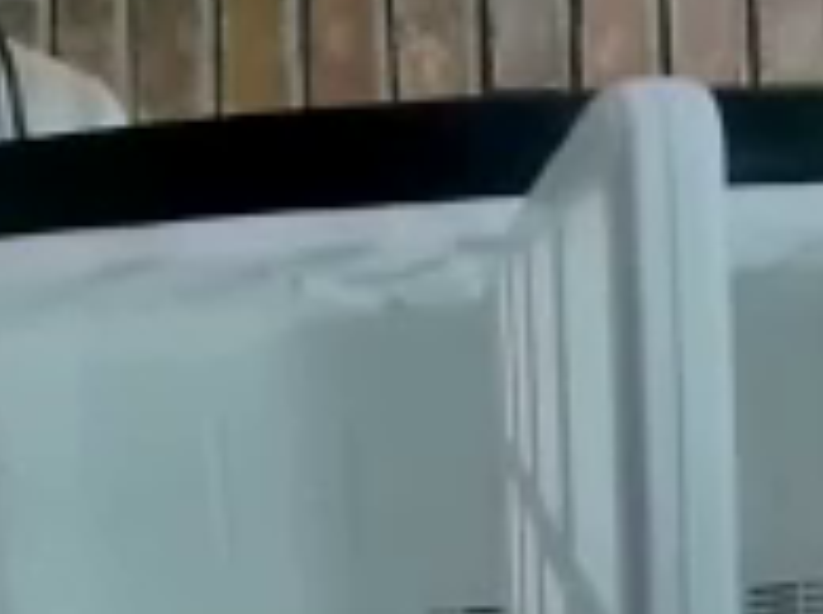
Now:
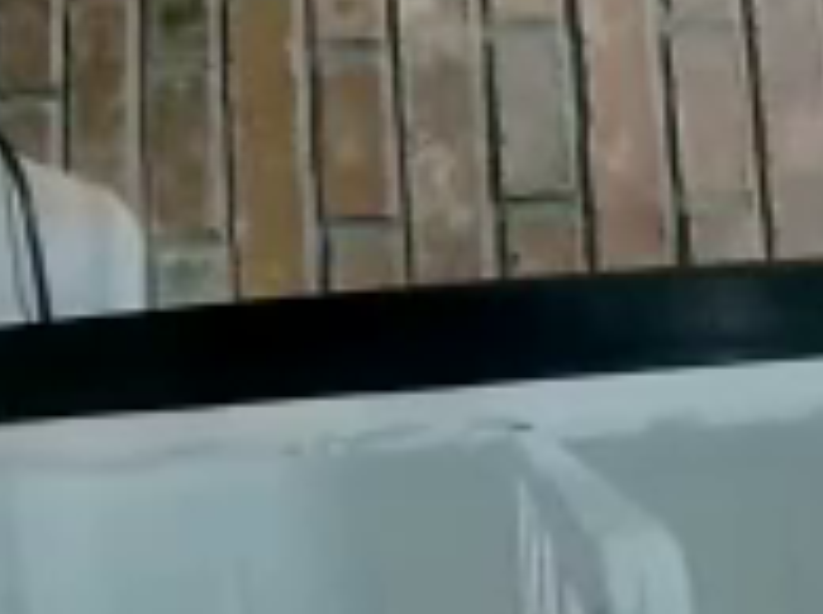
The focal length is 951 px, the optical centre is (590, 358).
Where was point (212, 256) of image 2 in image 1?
hidden
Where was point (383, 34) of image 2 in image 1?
out of view
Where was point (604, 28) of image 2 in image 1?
out of view
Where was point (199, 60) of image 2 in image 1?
out of view
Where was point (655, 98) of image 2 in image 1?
out of view
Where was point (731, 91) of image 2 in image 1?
out of view
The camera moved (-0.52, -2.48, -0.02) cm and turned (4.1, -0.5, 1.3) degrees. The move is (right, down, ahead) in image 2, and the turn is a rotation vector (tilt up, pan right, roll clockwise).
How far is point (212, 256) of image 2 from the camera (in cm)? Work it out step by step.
In image 1: hidden, so can't triangulate
Depth ≈ 63.3 cm
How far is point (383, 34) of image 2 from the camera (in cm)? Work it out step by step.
In image 1: out of view, so can't triangulate
Depth ≈ 63.7 cm
